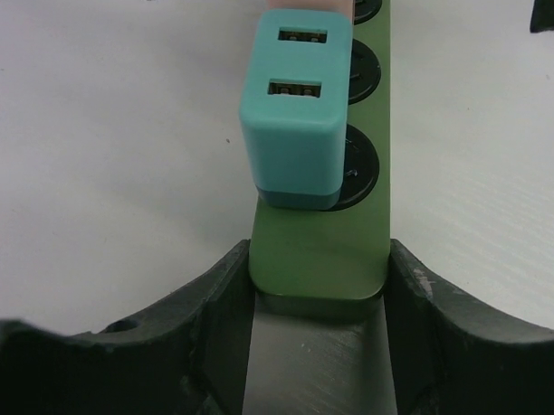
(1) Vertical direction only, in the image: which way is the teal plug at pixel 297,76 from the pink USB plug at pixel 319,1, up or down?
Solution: Down
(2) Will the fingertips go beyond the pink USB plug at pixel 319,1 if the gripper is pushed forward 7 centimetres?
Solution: Yes
